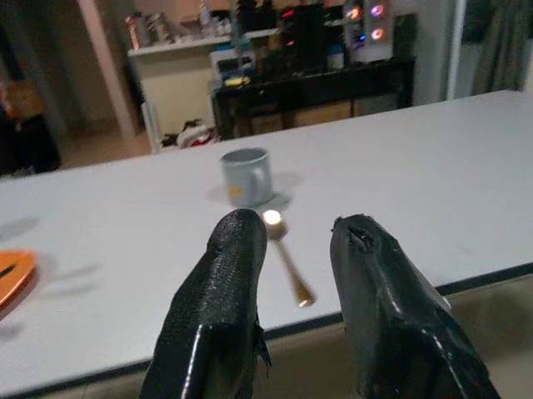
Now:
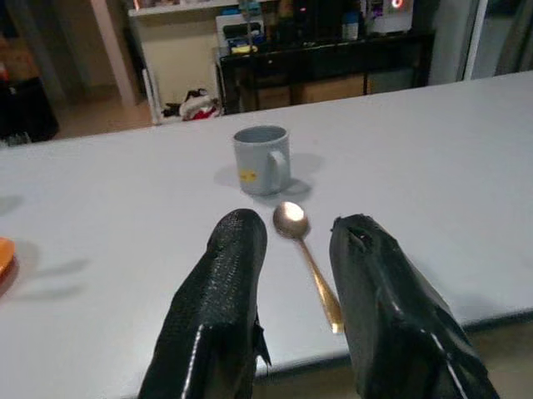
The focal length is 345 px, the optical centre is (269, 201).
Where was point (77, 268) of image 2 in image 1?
[89, 273]
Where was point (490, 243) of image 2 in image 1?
[436, 235]
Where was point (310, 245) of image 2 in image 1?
[286, 245]
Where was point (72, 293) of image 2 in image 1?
[86, 292]
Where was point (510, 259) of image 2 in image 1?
[450, 247]
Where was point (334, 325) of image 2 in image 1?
[301, 303]
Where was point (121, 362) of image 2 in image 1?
[128, 339]
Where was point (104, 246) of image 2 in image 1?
[112, 254]
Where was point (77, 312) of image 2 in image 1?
[91, 306]
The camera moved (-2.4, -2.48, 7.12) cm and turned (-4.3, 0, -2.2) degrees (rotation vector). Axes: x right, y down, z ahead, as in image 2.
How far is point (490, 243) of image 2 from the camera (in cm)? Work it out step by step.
In image 1: (436, 235)
Lens distortion: small
With the camera's turn undone = (436, 235) rotated by (4.3, 0, 2.2) degrees = (434, 215)
Parallax in x = 434 - 490 = -56 px
Pixels from centre = 434 - 269 = 165 px
Depth = (focal length × move right - pixels from centre × move ahead) / parallax = (345 × (-2.4) - 165 × 7.12) / (-56) = (-828 - 1174.8) / (-56) = -2002.8 / (-56) = 35.8 cm
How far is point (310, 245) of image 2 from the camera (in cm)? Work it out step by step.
In image 1: (286, 245)
Lens distortion: small
With the camera's turn undone = (286, 245) rotated by (4.3, 0, 2.2) degrees = (285, 220)
Parallax in x = 285 - 310 = -25 px
Pixels from centre = 285 - 269 = 16 px
Depth = (focal length × move right - pixels from centre × move ahead) / parallax = (345 × (-2.4) - 16 × 7.12) / (-25) = (-828 - 113.92) / (-25) = -941.92 / (-25) = 37.7 cm
